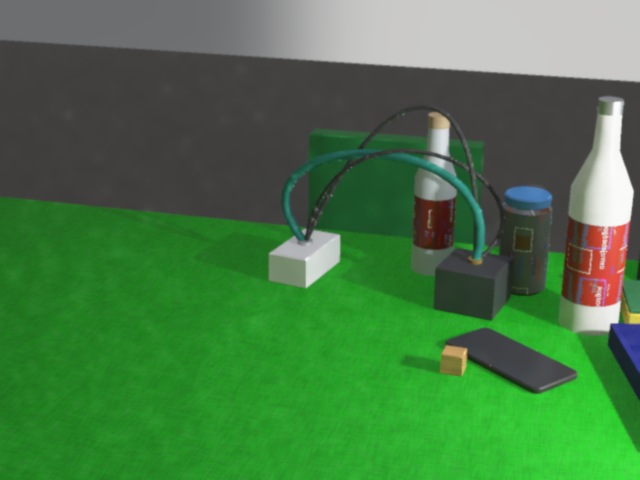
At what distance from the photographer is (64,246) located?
174.3 cm

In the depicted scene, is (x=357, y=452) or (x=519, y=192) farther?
(x=519, y=192)

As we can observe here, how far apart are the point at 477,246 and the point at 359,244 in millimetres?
286

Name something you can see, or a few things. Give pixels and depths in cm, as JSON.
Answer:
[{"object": "bottle", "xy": [433, 204], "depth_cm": 161.2}, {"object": "phone", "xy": [513, 360], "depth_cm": 138.1}]

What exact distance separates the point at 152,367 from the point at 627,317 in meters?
0.611

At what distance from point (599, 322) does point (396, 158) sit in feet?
1.124

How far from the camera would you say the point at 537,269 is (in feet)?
5.142

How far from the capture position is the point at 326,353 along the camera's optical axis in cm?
141.1

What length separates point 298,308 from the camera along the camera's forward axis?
1537 mm

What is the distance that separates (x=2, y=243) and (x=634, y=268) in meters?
0.955

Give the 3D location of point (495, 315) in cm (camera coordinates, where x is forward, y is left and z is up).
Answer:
(151.5, -23.3, -10.0)

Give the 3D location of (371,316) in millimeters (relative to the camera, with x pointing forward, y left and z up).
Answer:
(1516, -68, -102)

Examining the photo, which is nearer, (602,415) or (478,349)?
(602,415)

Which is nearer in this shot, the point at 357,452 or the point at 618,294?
the point at 357,452

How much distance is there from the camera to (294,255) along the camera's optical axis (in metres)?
1.597

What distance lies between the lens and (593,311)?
1456 mm

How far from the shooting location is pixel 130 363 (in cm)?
138.0

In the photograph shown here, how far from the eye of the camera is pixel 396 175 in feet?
11.492
